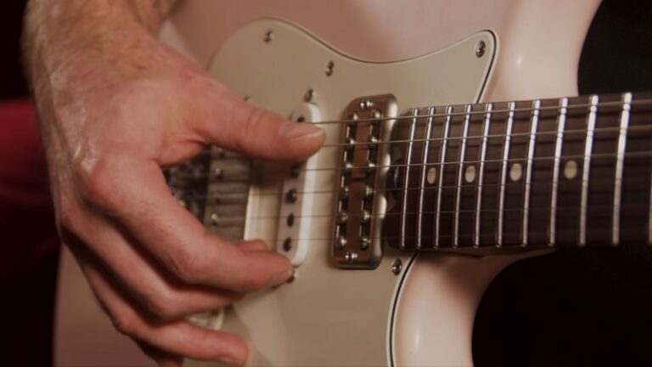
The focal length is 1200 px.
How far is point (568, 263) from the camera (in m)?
0.519
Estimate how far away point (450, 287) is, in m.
0.514
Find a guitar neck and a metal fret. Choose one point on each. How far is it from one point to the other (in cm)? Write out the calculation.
Guitar neck: at (522, 175), depth: about 46.4 cm
Metal fret: at (587, 168), depth: about 44.5 cm
Offset in the image plane: about 2.1 cm
Depth offset = 46.4 - 44.5 = 1.9 cm
Distance = sqrt(offset in the image plane^2 + depth offset^2) = sqrt(2.1^2 + 1.9^2) = 2.8 cm
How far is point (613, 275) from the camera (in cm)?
51.0
